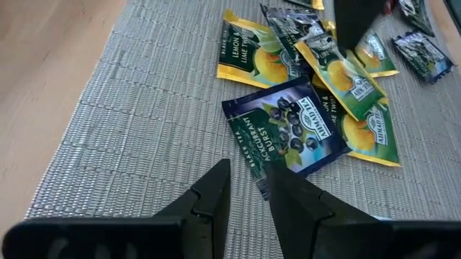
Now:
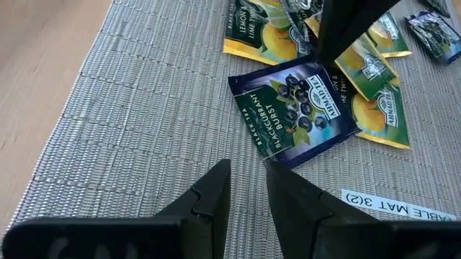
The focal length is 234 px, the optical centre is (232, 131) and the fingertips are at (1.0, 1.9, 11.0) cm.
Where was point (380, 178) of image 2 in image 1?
[372, 196]
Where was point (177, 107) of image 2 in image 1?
[173, 132]
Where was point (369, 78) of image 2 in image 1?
[358, 98]
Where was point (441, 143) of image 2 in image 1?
[431, 159]
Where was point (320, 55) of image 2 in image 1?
[310, 78]
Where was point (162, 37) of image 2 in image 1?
[158, 63]
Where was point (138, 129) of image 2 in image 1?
[135, 154]
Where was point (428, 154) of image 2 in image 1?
[418, 170]
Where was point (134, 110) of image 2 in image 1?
[131, 136]
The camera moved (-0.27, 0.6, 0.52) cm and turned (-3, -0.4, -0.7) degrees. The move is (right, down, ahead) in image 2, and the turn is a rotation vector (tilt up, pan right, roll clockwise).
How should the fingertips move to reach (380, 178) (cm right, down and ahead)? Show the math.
In image 1: (372, 196)
Lens distortion: small
Without the rotation = (372, 196) rotated by (3, 0.4, 0.7) degrees = (372, 185)
Parallax in x = 372 − 380 = -8 px, too small to triangulate
Estimated depth ≈ 15.4 cm
Right of the camera ≈ 9.9 cm
Down from the camera ≈ 3.1 cm
From the fingertips = (right, down, depth) − fingertips = (9.9, 3.1, 15.4) − (1.0, 1.9, 11.0) = (8.9, 1.2, 4.4) cm
If I closed now, would that point be between the fingertips? no
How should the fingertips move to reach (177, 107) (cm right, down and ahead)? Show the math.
In image 1: (173, 132)
Lens distortion: small
Without the rotation = (173, 132) rotated by (3, 0.4, 0.7) degrees = (175, 119)
Parallax in y = 119 − 107 = 12 px
Pixels from centre = 119 − 131 = -12 px
Depth = (focal length × move down − pixels from centre × move ahead) ÷ parallax = (234 × 0.6 − (-12) × 0.52) ÷ 12 = (140.4 − (-6.24)) ÷ 12 = 146.64 ÷ 12 = 12.2 cm
Right of the camera = (x − centre x) × depth ÷ focal length = (177 − 232) × 12.2 ÷ 234 = -2.9 cm
Down from the camera = (y − centre y) × depth ÷ focal length = (107 − 131) × 12.2 ÷ 234 = -1.3 cm
From the fingertips = (right, down, depth) − fingertips = (-2.9, -1.3, 12.2) − (1.0, 1.9, 11.0) = (-3.9, -3.2, 1.2) cm
If I closed now, would that point be between the fingertips? no
